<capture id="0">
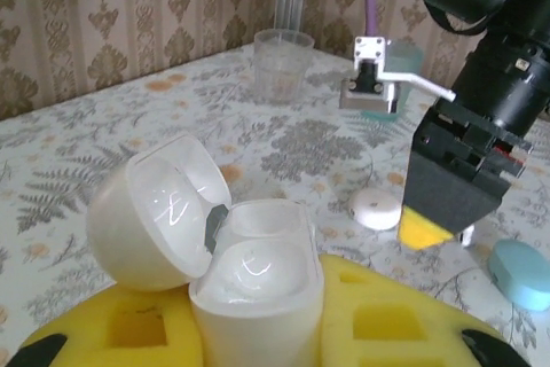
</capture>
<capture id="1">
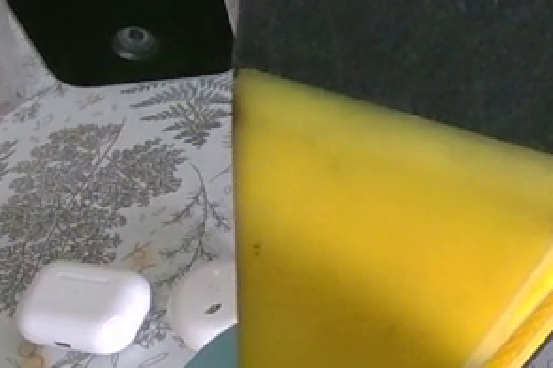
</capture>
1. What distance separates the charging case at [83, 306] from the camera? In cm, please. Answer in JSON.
{"estimate_cm": 32.8}
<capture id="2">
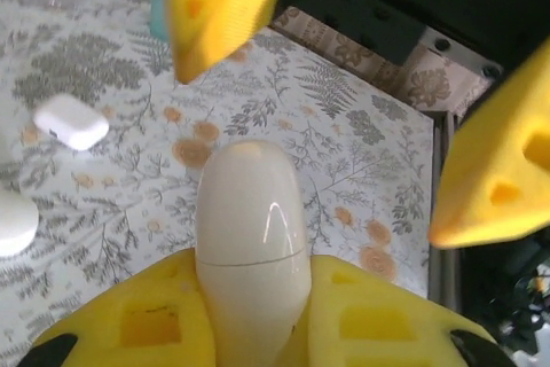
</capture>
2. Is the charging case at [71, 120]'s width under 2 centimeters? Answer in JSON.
{"estimate": false}
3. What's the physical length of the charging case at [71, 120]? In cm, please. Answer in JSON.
{"estimate_cm": 5.6}
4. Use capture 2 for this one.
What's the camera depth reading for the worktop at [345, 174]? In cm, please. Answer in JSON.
{"estimate_cm": 50.0}
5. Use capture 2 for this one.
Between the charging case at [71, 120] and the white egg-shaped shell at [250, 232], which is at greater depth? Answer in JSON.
{"estimate": "charging case"}
